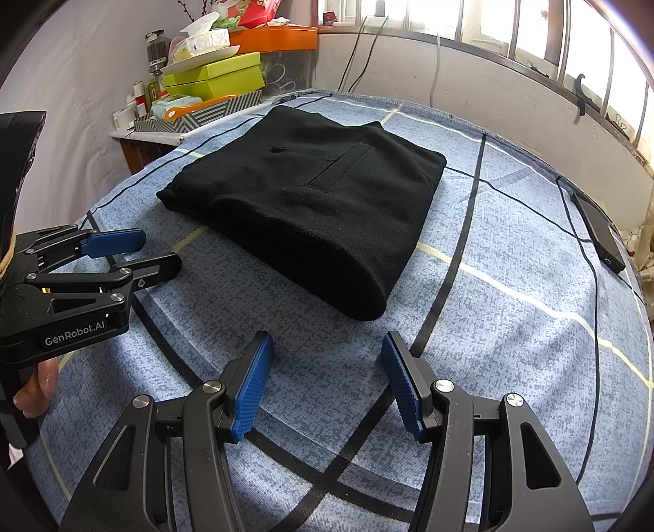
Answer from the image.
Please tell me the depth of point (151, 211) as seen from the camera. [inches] 7.4
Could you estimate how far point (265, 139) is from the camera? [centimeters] 21.6
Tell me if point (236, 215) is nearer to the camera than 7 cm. nope
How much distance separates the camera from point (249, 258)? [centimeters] 15.3
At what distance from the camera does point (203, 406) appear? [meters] 0.064
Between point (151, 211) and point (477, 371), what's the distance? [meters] 0.278
